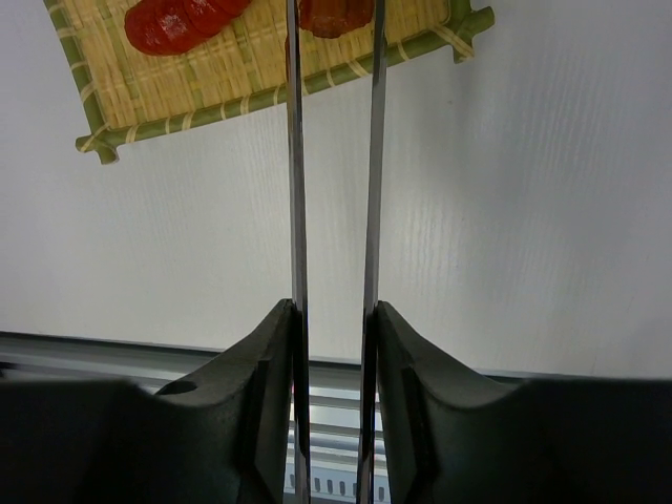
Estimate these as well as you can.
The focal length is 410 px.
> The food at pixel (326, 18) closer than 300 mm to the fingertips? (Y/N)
Y
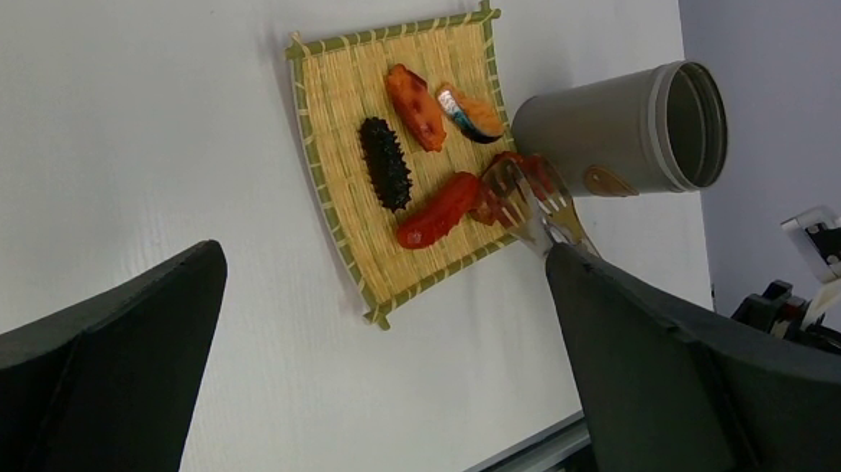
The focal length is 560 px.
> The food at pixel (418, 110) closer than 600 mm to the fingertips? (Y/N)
Y
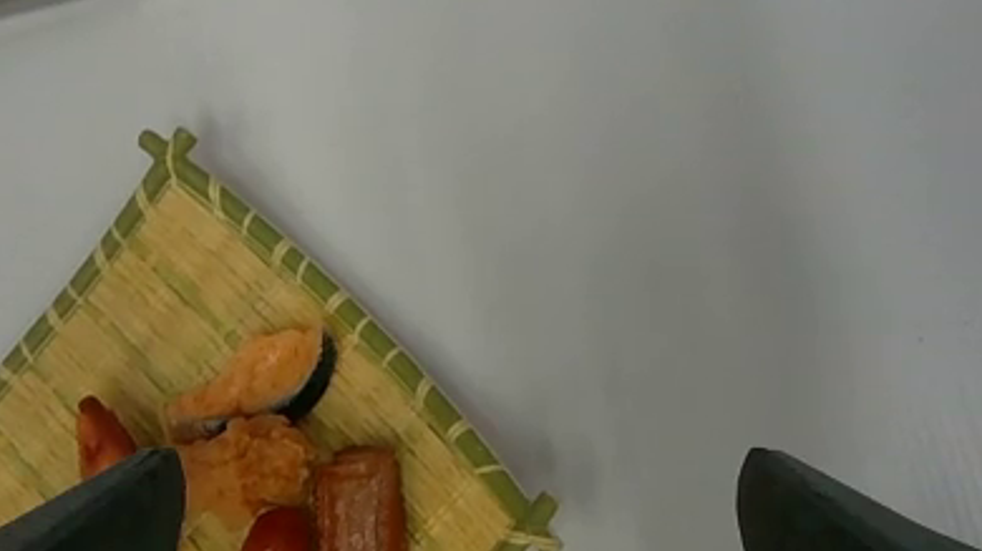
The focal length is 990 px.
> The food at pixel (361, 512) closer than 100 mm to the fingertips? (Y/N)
N
